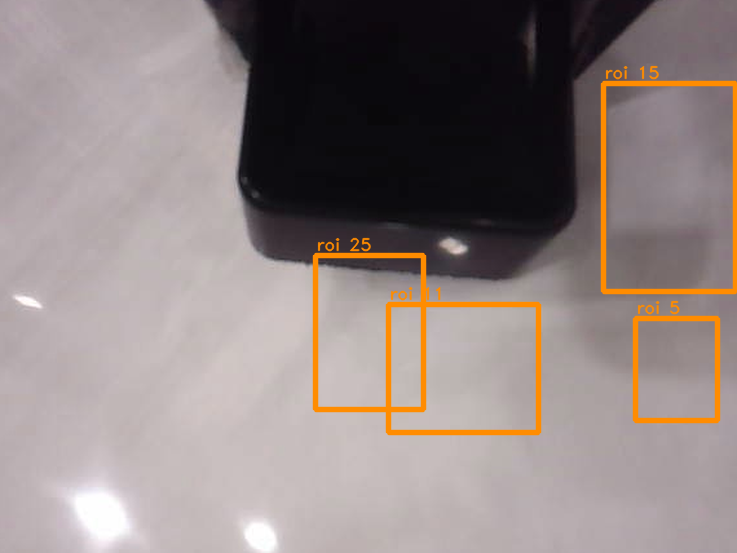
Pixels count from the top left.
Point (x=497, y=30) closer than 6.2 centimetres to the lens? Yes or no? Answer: No
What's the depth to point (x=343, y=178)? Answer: Around 9.6 centimetres
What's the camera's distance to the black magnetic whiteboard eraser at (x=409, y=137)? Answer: Around 9.7 centimetres
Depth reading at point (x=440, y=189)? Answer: Around 9.5 centimetres
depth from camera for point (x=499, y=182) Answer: Around 9.4 centimetres
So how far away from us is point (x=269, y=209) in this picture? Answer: Around 9.6 centimetres
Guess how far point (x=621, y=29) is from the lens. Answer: Around 8.2 centimetres
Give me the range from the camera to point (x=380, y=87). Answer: Around 9.8 centimetres
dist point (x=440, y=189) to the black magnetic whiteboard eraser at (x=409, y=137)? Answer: Around 1.0 centimetres
